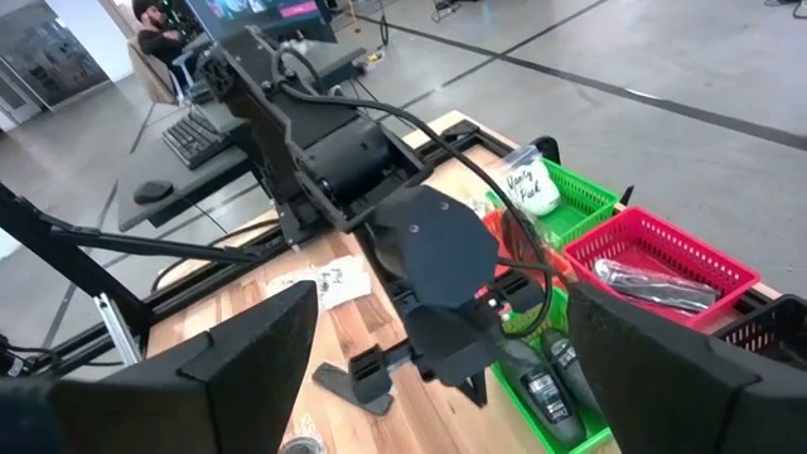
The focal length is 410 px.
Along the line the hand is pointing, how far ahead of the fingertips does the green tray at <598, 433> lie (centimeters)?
19.1

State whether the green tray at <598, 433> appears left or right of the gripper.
right

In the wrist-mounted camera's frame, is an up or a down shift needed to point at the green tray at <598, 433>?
down

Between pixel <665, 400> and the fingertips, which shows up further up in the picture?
the fingertips

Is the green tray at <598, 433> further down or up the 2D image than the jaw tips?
down

